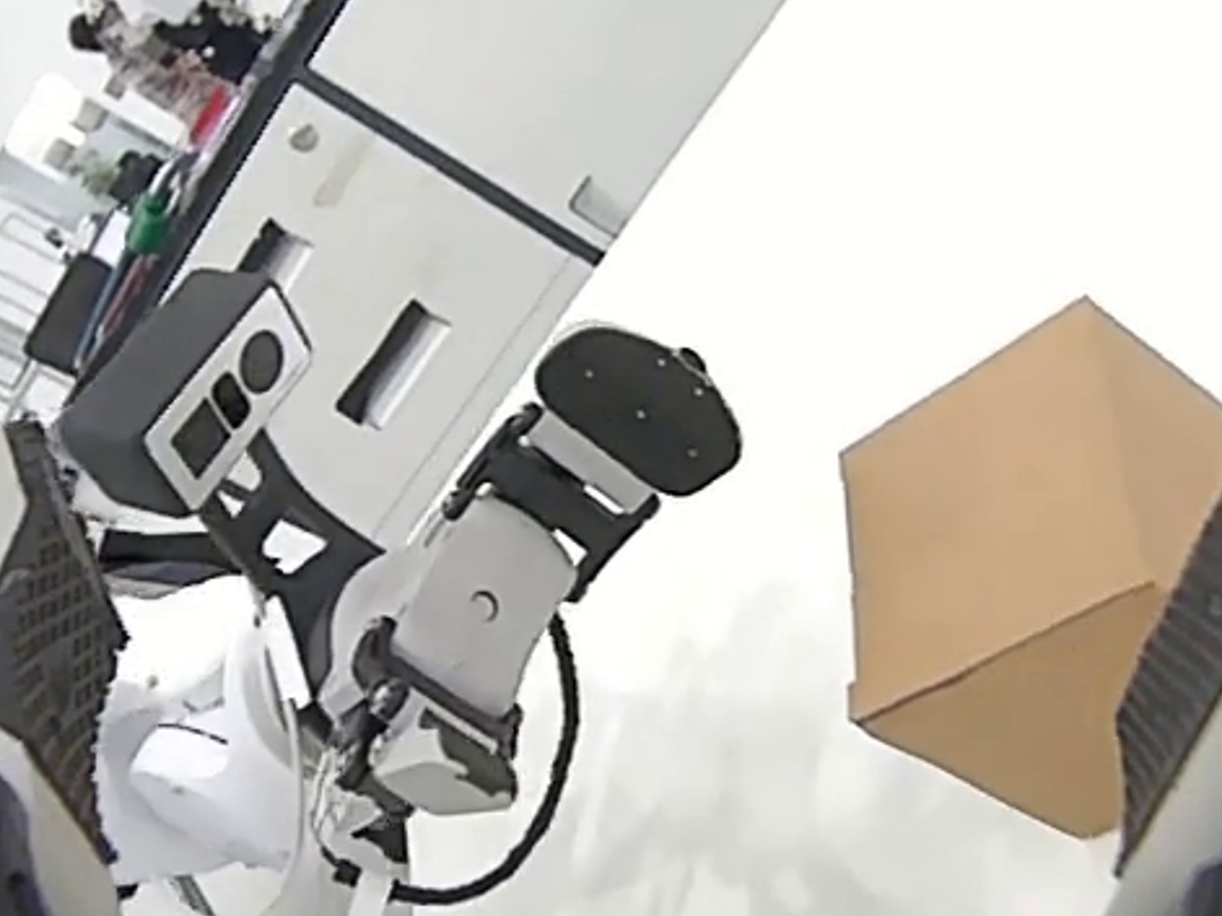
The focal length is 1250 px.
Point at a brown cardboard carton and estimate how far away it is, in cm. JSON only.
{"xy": [1031, 517], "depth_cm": 26.7}
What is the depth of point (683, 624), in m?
0.518
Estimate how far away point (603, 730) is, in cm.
52.5
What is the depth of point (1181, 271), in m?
0.388
